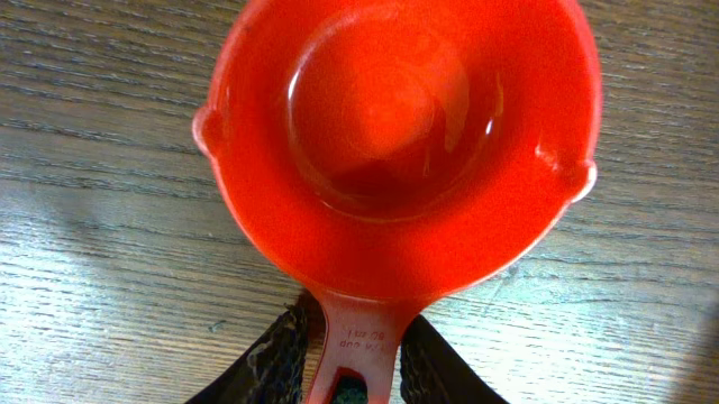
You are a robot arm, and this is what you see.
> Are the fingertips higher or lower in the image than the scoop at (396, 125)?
In the image, the fingertips appear lower than the scoop at (396, 125).
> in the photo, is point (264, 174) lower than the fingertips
No.
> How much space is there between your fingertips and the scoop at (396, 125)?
About 54 mm straight-line.
